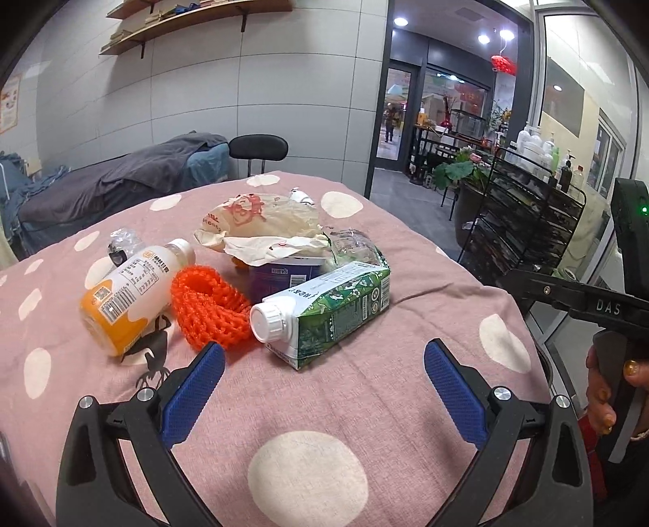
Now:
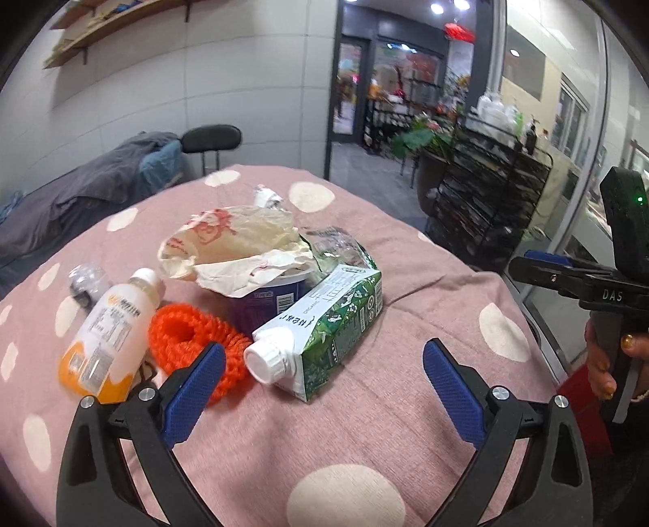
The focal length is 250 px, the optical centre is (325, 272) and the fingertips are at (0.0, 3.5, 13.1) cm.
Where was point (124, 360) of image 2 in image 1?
[144, 304]
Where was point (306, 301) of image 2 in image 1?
[315, 281]
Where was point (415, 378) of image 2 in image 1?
[405, 367]
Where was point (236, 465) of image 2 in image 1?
[217, 413]
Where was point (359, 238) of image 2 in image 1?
[379, 244]
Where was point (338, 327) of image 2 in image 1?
[338, 305]
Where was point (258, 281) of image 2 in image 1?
[274, 255]
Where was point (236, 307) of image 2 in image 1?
[253, 277]
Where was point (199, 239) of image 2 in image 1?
[233, 220]
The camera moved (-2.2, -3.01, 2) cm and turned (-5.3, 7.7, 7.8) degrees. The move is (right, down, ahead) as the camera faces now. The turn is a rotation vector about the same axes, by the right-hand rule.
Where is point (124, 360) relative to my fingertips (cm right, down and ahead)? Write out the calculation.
Match in image 1: (144, 304)
Lens distortion: too large to triangulate
Depth ~ 13.2 cm
Right of the camera ~ -15.1 cm
Down from the camera ~ 6.6 cm
Offset = (right, down, depth) - fingertips = (-15.1, 6.6, 13.2) - (0.0, 3.5, 13.1) = (-15.1, 3.1, 0.1) cm
Between the fingers? no
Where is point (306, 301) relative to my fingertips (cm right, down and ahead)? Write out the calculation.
Match in image 1: (315, 281)
Lens distortion: small
Corrected for the turn = (315, 281) rotated by (5.3, -7.7, -7.8) degrees = (281, 261)
Parallax in y = 261 - 301 = -40 px
Pixels from centre = 261 - 272 = -11 px
Depth = (focal length * move down - pixels from centre * move ahead) / parallax = (250 * (-3.01) - (-11) * 2) / (-40) = (-752.5 - (-22)) / (-40) = -730.5 / (-40) = 18.3 cm
Right of the camera = (x - centre x) * depth / focal length = (306 - 325) * 18.3 / 250 = -1.4 cm
Down from the camera = (y - centre y) * depth / focal length = (301 - 272) * 18.3 / 250 = 2.1 cm
Offset = (right, down, depth) - fingertips = (-1.4, 2.1, 18.3) - (0.0, 3.5, 13.1) = (-1.4, -1.4, 5.2) cm
Between the fingers? no
